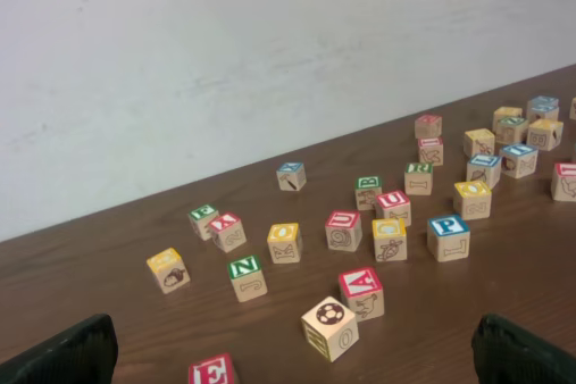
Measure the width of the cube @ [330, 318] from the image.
about 3.9 centimetres
